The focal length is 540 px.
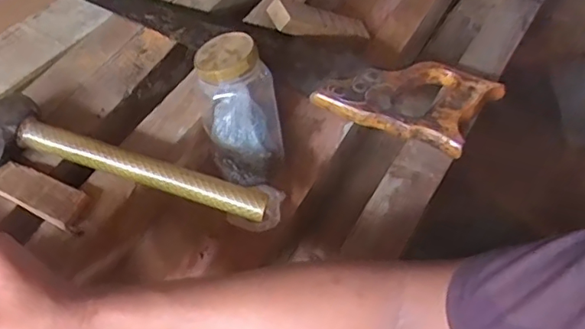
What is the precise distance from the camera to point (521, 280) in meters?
0.347

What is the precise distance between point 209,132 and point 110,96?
12.3cm

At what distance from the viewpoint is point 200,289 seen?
0.404 m

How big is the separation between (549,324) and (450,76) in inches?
15.25

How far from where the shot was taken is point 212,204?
0.514 meters

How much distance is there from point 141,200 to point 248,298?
203 millimetres

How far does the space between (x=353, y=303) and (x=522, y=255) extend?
0.370 feet

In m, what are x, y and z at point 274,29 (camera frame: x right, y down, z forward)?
(-0.024, -0.163, 0.670)

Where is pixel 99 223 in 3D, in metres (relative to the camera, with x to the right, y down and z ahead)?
(-0.185, 0.056, 0.498)

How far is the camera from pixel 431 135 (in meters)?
0.601

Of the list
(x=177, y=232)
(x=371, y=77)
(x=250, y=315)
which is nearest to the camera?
(x=250, y=315)

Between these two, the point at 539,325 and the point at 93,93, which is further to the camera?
the point at 93,93

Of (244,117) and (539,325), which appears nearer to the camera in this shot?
(539,325)

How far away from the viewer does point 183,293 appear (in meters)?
0.404

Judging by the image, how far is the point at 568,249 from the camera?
13.23 inches

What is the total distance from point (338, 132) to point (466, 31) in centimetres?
38.8

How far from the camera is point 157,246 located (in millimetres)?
559

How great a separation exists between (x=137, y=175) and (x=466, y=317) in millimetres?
314

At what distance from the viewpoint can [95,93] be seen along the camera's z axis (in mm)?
600

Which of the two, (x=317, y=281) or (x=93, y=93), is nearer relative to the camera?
(x=317, y=281)

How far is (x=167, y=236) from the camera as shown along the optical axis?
1.837 feet

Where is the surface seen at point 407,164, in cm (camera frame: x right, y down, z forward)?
(11.7, 0.1, 58.9)

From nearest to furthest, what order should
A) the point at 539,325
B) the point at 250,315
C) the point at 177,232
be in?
the point at 539,325 < the point at 250,315 < the point at 177,232
